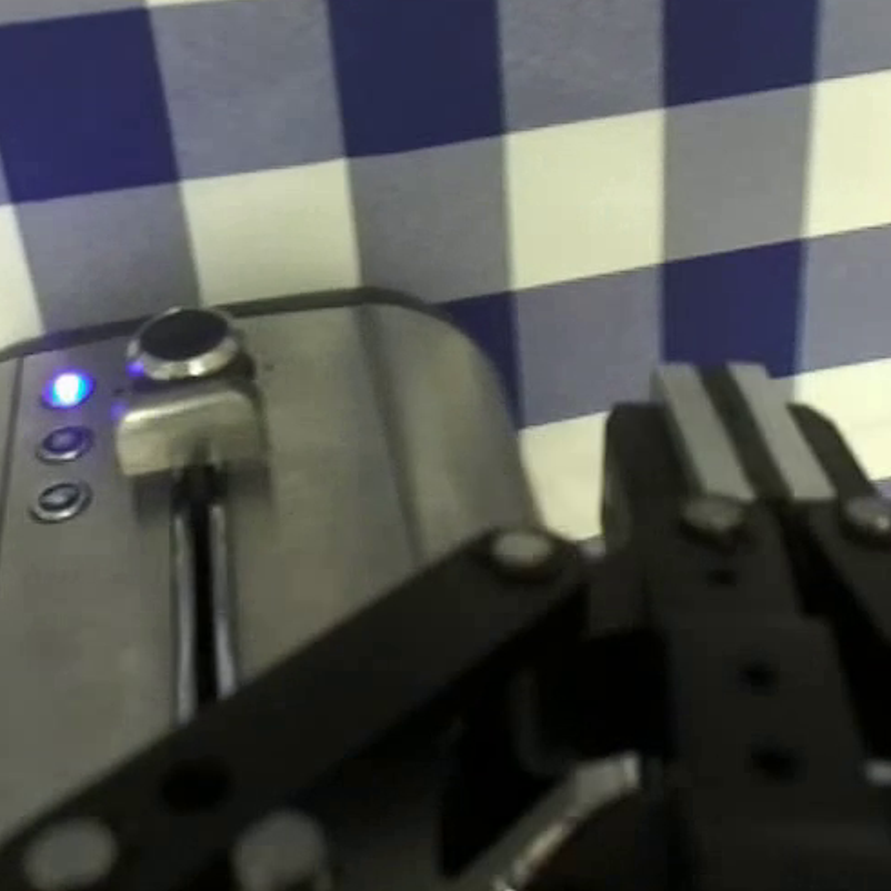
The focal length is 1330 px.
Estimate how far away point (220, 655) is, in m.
0.230
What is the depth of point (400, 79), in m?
0.322
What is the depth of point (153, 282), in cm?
33.7
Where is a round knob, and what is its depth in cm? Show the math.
Position in the image: (190, 346)
Edge pixels: (130, 348), (239, 339)
Apparent span = √((239 − 130)² + (348 − 339)²) = 109 px
Real span ≈ 2.4 cm
Distance from the camera = focal length × real span ÷ apparent span = 1330 × 2.4 ÷ 109 = 29.3 cm
